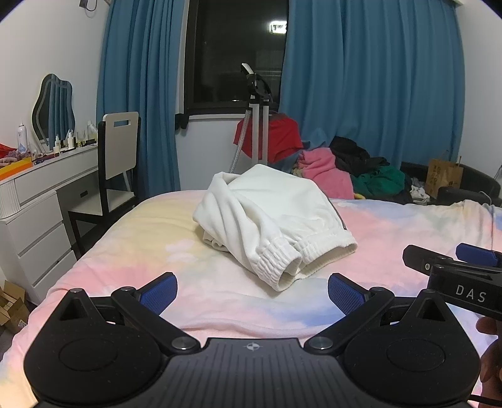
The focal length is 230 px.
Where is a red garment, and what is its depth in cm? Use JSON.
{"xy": [285, 142], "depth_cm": 139.5}
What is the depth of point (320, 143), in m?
1.60
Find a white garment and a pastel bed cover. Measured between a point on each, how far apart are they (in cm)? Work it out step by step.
White garment: at (265, 234), depth: about 36.4 cm
Pastel bed cover: at (220, 301), depth: about 33.1 cm
Offset across the image: about 12.0 cm
Depth offset = 36.4 - 33.1 = 3.3 cm
Total distance = sqrt(offset across the image^2 + depth offset^2) = sqrt(12.0^2 + 3.3^2) = 12.4 cm
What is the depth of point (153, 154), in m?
1.71
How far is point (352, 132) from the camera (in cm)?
161.1
